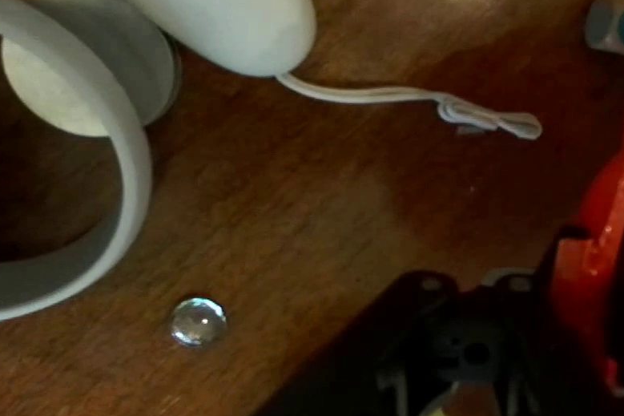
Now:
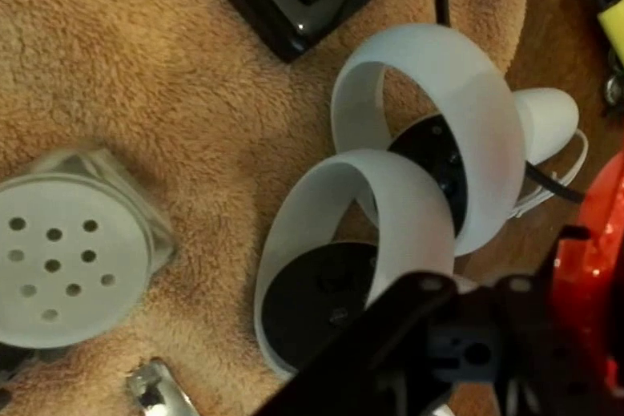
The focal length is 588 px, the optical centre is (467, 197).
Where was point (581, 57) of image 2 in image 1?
out of view
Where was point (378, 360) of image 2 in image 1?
on the gripper
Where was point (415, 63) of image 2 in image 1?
out of view
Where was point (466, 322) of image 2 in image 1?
on the gripper
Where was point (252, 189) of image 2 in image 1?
out of view
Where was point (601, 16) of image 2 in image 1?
out of view
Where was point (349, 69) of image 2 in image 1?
out of view
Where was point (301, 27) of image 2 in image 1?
out of view
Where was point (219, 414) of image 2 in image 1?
out of view
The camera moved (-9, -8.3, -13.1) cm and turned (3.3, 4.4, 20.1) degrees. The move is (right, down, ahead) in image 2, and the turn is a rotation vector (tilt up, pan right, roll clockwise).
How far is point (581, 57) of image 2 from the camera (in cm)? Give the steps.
Match in image 1: out of view, so can't triangulate
Depth by eye ≈ 33.7 cm
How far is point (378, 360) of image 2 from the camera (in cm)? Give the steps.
Match in image 1: it moves with the camera, so can't triangulate
Depth by eye ≈ 10.0 cm
